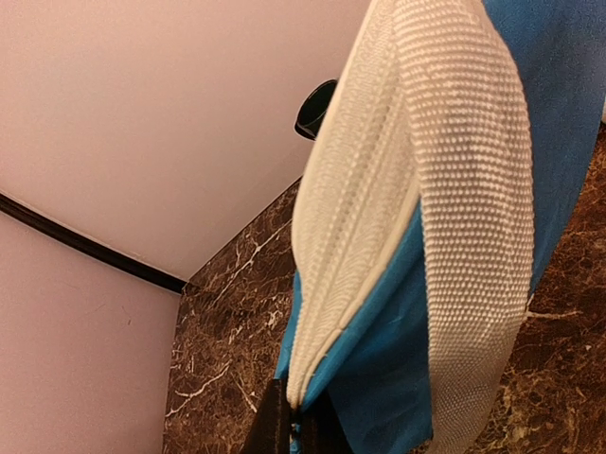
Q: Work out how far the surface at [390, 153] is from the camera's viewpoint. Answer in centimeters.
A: 6.1 centimeters
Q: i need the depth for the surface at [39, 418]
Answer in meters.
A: 0.443 meters
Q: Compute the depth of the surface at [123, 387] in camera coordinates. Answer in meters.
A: 0.620 meters
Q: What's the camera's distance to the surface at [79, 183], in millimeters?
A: 601 millimeters
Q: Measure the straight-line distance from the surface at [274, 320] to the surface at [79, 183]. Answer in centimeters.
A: 52.2 centimeters
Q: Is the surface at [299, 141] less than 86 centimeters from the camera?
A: yep
